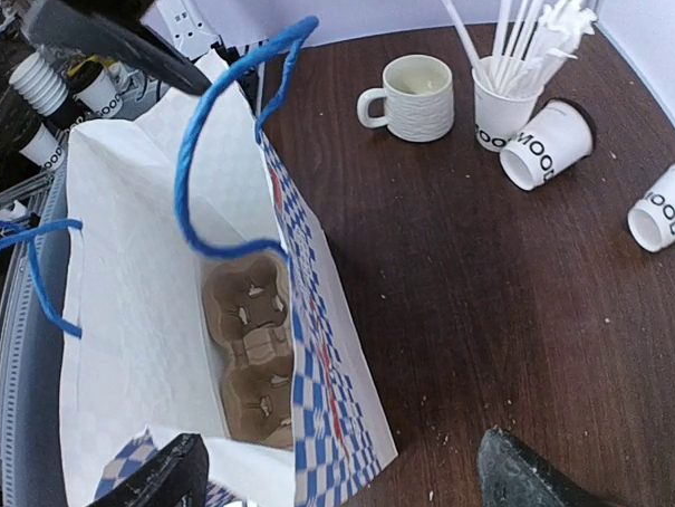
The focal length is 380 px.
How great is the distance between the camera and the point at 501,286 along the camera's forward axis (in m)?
0.397

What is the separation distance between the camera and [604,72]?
0.511m

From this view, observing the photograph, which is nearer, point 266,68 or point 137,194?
point 137,194

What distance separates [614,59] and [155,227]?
31.45 inches

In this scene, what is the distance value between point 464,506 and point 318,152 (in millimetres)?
480

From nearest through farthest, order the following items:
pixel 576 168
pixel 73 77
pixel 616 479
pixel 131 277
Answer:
pixel 131 277, pixel 616 479, pixel 576 168, pixel 73 77

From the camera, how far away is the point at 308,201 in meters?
0.494

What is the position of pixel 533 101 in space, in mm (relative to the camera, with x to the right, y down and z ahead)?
(229, -178, 376)

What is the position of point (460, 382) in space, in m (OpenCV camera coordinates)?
(0.127, 0.133, 0.363)

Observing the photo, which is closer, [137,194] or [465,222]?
[137,194]

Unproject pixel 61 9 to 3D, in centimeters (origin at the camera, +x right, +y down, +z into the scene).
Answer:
(-9.7, -8.6, 8.9)

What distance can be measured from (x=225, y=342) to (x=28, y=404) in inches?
16.34

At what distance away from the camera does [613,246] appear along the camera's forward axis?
386 millimetres

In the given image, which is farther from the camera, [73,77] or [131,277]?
[73,77]

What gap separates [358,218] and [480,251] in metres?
0.154

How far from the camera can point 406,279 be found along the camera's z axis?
1.387ft

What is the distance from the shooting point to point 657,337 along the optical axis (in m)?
0.327

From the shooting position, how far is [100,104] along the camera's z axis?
25.86 inches

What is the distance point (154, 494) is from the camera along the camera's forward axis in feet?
0.210

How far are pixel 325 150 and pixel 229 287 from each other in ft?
0.778

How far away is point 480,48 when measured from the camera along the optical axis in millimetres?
577

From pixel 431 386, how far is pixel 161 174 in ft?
1.065

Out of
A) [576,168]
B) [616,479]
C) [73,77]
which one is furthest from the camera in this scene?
[73,77]
